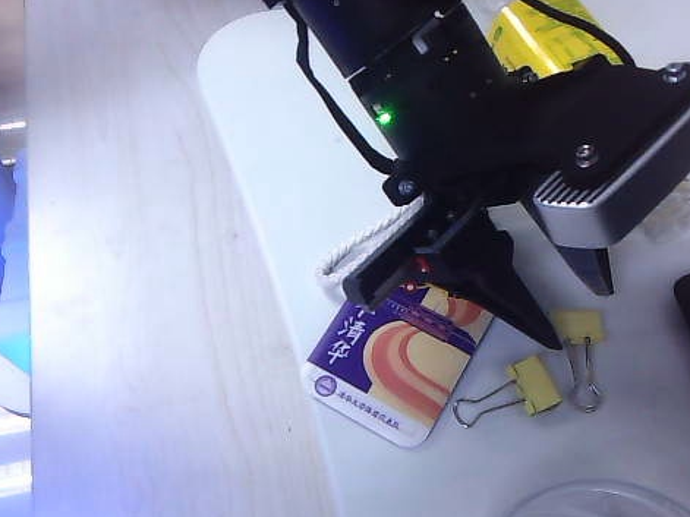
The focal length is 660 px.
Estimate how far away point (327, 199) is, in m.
0.377
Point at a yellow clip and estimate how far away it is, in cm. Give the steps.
Location: (529, 374)
Opposite edges: (522, 361), (546, 409)
Size in pixels = sqrt((546 - 522)^2 + (409 - 361)^2) = 54 px
Physical size: about 2.5 cm
Distance from the camera = focal length * physical size / size in pixels = 660 * 2.5 / 54 = 30.6 cm
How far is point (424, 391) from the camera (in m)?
0.319
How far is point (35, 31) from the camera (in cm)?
51.4
